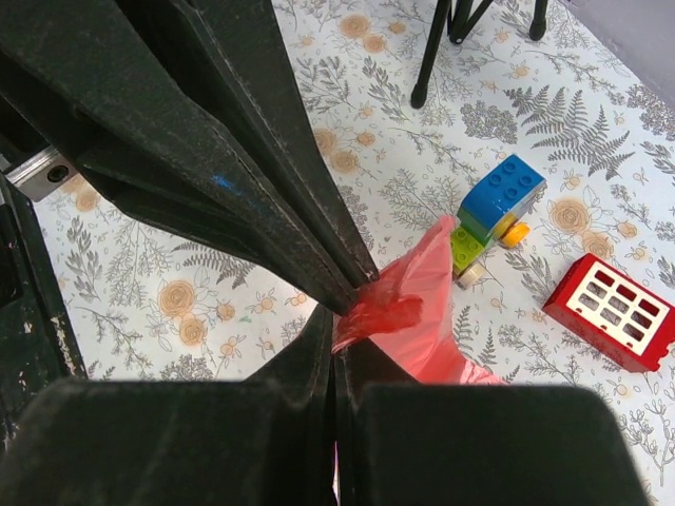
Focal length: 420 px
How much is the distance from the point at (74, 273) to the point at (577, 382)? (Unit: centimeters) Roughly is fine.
53 cm
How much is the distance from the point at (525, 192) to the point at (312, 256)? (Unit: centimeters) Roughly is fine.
27 cm
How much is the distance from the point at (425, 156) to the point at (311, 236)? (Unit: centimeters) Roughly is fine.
40 cm
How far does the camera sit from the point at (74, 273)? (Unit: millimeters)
459 mm
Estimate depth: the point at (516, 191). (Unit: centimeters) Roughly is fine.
31 cm
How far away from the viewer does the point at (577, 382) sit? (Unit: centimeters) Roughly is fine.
38 cm
